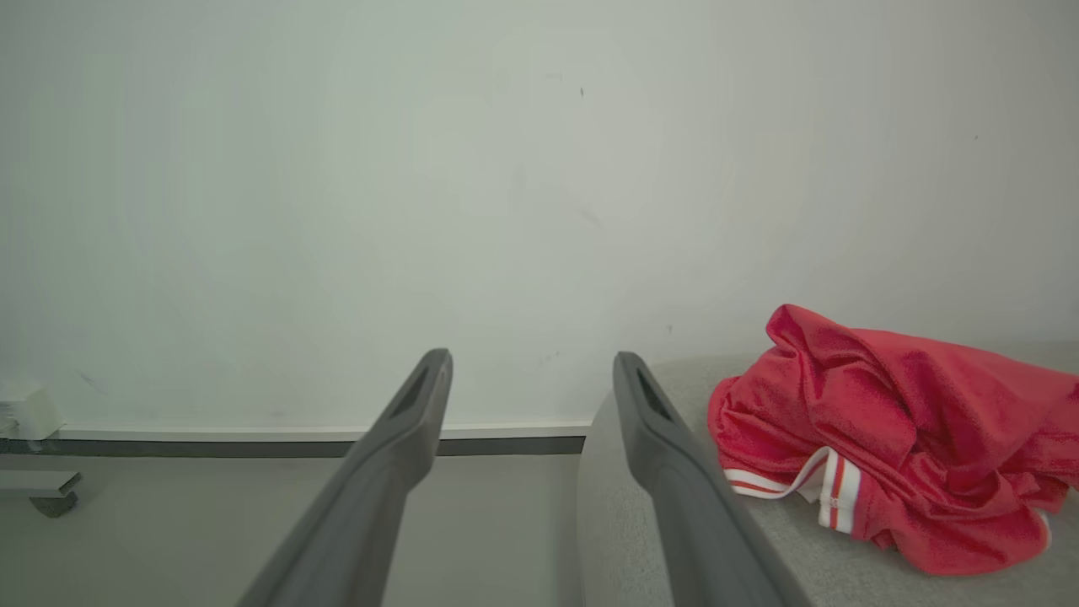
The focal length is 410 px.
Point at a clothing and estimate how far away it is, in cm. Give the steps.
Position in the image: (912, 428)
Opposite edges: (868, 539), (922, 338)
Span in the image = sqrt((922 - 868)**2 + (539 - 338)**2) = 208 px
Physical span ~ 10.5 cm
Distance from the camera = focal length * physical span / span in the image = 410 * 10.5 / 208 = 20.7 cm
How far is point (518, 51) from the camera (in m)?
0.49
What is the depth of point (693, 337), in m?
0.66
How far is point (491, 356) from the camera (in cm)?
67.7
